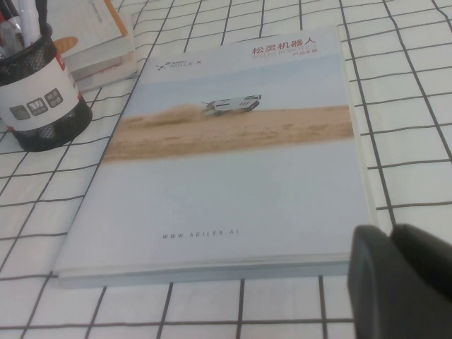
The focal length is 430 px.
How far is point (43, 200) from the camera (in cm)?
38.3
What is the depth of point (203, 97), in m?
0.423
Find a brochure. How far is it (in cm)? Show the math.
Position in the image: (233, 163)
Endpoints: (103, 161), (357, 149)
Apparent size = sqrt((357 - 103)**2 + (161 - 149)**2) = 254 px
True size ~ 22.0 cm
Distance from the camera = focal length * true size / apparent size = 430 * 22.0 / 254 = 37.2 cm
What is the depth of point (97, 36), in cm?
49.9
